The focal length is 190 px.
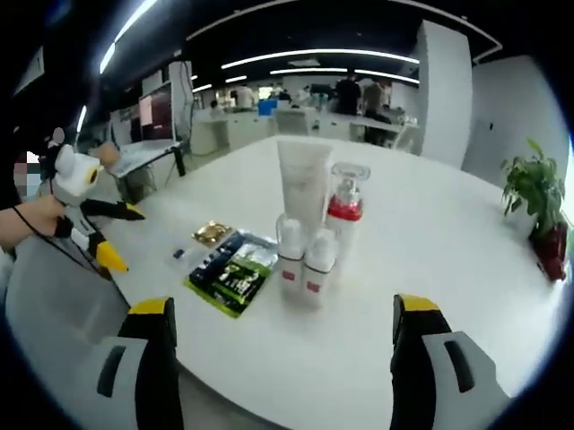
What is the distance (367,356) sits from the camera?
6.40 inches

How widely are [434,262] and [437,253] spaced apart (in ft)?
0.103

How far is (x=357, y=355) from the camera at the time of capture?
0.166m

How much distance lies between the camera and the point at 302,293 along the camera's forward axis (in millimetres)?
219

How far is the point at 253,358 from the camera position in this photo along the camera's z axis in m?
0.172

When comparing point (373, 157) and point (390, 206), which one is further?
point (373, 157)

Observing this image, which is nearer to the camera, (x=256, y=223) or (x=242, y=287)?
(x=242, y=287)

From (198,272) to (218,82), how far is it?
17.659 ft

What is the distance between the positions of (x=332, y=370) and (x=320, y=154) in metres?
0.236

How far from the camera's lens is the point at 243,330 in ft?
0.668

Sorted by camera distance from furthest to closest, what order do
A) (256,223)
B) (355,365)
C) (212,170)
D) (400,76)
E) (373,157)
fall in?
1. (400,76)
2. (373,157)
3. (212,170)
4. (256,223)
5. (355,365)

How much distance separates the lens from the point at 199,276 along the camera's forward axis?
27.4 centimetres

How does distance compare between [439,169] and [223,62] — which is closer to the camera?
[439,169]

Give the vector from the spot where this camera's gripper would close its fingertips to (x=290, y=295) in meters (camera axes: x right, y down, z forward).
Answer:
(-0.003, 0.050, 0.110)

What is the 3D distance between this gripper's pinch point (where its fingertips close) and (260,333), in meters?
0.122

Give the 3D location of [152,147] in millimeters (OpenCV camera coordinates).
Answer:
(-535, -279, 601)

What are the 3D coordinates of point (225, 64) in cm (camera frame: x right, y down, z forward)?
(-152.8, -396.8, 365.8)

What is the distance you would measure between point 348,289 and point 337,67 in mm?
5171

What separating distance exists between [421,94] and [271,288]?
3233 mm

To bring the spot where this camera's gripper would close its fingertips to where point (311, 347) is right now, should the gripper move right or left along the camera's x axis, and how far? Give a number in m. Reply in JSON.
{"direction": "right", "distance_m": 0.021}

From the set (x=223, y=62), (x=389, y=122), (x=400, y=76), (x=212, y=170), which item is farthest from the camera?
(x=223, y=62)

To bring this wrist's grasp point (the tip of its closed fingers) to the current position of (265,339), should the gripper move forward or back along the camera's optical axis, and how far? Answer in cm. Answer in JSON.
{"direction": "forward", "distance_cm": 6.6}

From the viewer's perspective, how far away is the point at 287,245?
0.192m

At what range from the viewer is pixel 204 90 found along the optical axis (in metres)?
3.893

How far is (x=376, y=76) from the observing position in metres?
3.409

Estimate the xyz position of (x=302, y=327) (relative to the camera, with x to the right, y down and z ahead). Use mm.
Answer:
(23, 138, 206)

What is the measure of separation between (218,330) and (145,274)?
187 mm
